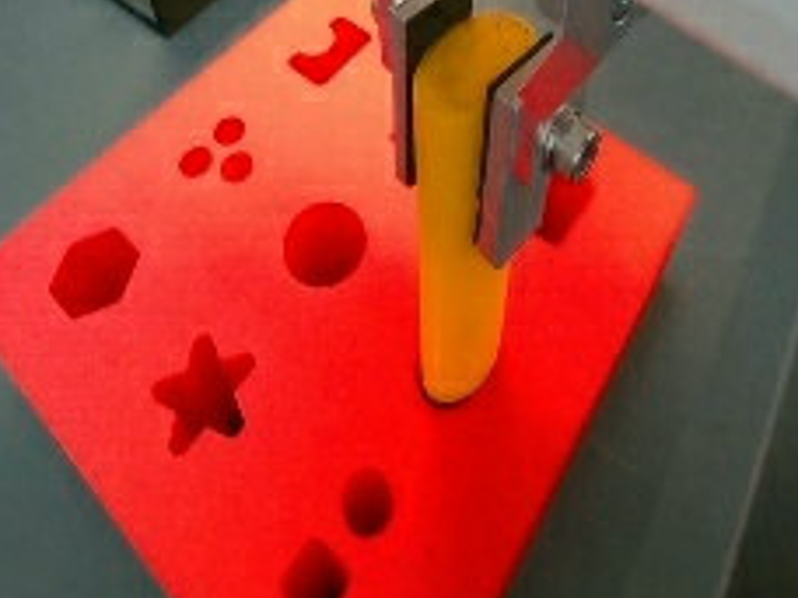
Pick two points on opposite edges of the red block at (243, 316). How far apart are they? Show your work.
Actual span ≈ 23.3 cm
Edges: (54, 202), (548, 500)
Apparent span = sqrt((548 - 54)^2 + (500 - 202)^2) = 577 px
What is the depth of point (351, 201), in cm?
24.4
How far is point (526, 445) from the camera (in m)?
0.194
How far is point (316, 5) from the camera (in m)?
0.309
